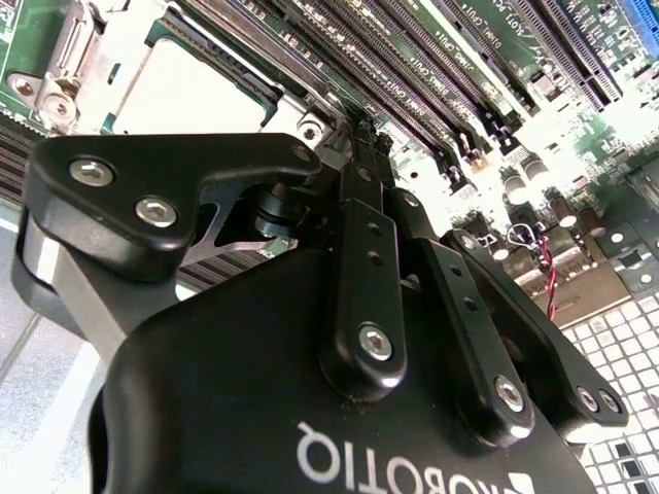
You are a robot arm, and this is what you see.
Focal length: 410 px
**Based on this photo, what's the distance between the surface at (151, 148) and the surface at (402, 195)? Tell me briefly.**
0.078 m

**Identify whichever of the surface at (151, 148) and the surface at (648, 220) lies farther from the camera. Answer in a sentence.**
The surface at (648, 220) is the more distant one.

**How far off is the surface at (657, 379) from whoever took this picture? Answer in a sentence.**
I'd say 0.138 m.

**Say which is more distant from the camera: the surface at (169, 89) or the surface at (320, 263). Answer in a sentence.**
The surface at (169, 89) is farther.

